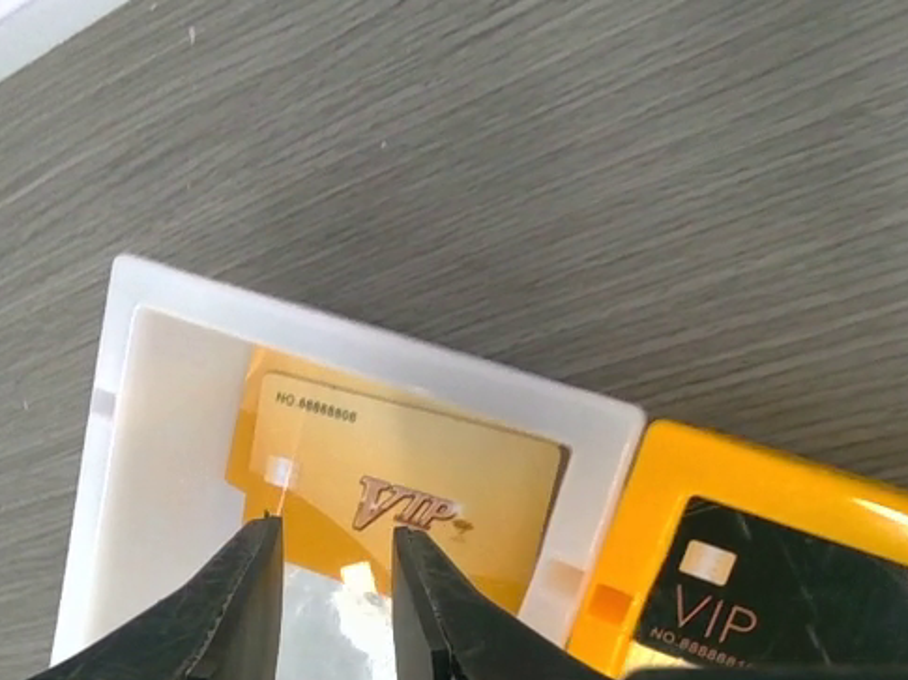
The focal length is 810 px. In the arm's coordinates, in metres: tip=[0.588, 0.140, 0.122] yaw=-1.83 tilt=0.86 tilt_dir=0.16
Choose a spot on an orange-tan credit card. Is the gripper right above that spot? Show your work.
Orange-tan credit card: pixel (360, 463)
Spot straight below the gripper: (455, 487)
Offset right in the image: about -0.027 m
Offset up in the image: about 0.005 m
Image right, in the arm's axes = (cos(yaw), sin(yaw)) = (cos(-1.83), sin(-1.83)) = (-0.256, -0.967)
Image up, in the arm's axes = (-sin(yaw), cos(yaw)) = (0.967, -0.256)
Move = offset right * image right + offset up * image up = -0.027 * (-0.256, -0.967) + 0.005 * (0.967, -0.256) = (0.012, 0.025) m
Goal = tip + move = (0.588, 0.140) + (0.012, 0.025) = (0.600, 0.165) m
Distance to move = sqrt(0.012^2 + 0.025^2) = 0.028 m
Lined up (within 0.02 m)? 0.028 >= 0.02, so no
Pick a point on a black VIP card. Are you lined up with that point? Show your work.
Black VIP card: pixel (768, 598)
Spot straight below the gripper: (455, 487)
Offset right in the image: about 0.076 m
Offset up in the image: about -0.023 m
Image right, in the arm's axes = (cos(yaw), sin(yaw)) = (cos(-1.83), sin(-1.83)) = (-0.256, -0.967)
Image up, in the arm's axes = (-sin(yaw), cos(yaw)) = (0.967, -0.256)
Move = offset right * image right + offset up * image up = 0.076 * (-0.256, -0.967) + (-0.023) * (0.967, -0.256) = (-0.042, -0.068) m
Goal = tip + move = (0.588, 0.140) + (-0.042, -0.068) = (0.546, 0.072) m
Distance to move = sqrt((-0.042)^2 + (-0.068)^2) = 0.080 m
Lined up (within 0.02 m)? 0.080 >= 0.02, so no
